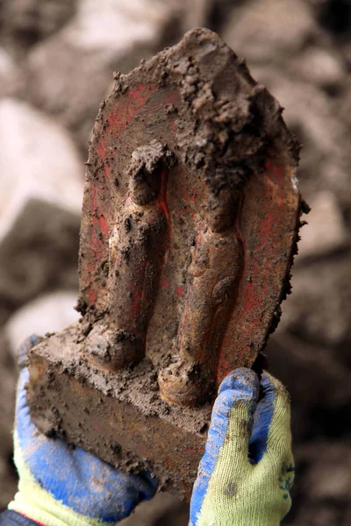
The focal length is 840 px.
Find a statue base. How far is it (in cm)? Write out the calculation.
Position in the image: (116, 413)
Edge pixels: (30, 360), (198, 462)
Size in pixels = sqrt((198 - 30)^2 + (462 - 360)^2) = 197 px
Real size ≈ 13.0 cm
Distance = focal length * real size / size in pixels = 840 * 13.0 / 197 = 55.4 cm
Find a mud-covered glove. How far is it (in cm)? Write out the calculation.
Position in the image: (246, 456)
Edge pixels: (233, 524), (263, 373)
Size in pixels = sqrt((263 - 233)^2 + (524 - 373)^2) = 154 px
Real size ≈ 9.4 cm
Distance = focal length * real size / size in pixels = 840 * 9.4 / 154 = 51.3 cm
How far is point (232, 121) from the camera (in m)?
0.467
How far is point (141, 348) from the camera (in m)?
0.566
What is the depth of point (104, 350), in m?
0.555
